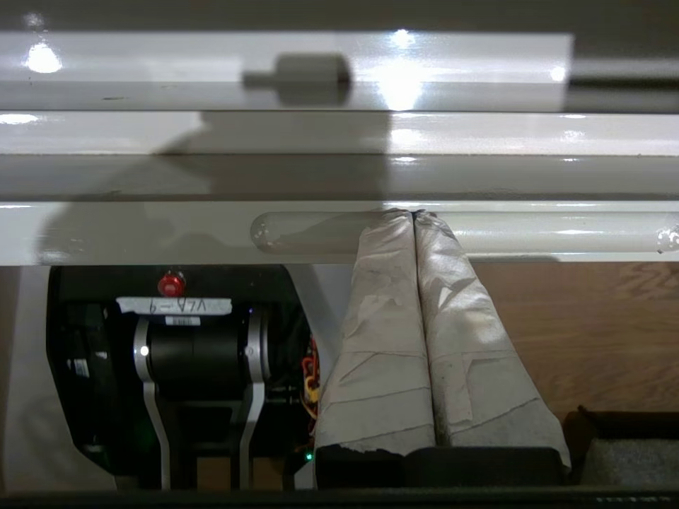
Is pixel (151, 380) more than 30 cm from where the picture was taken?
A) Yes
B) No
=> A
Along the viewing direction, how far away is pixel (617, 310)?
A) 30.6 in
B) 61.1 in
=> A
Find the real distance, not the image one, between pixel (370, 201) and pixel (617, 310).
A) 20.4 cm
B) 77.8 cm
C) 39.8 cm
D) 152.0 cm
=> B
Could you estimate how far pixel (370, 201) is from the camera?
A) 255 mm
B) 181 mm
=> B
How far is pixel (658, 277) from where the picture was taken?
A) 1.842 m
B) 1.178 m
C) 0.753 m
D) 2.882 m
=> C
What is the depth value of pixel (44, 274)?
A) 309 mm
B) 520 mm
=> B
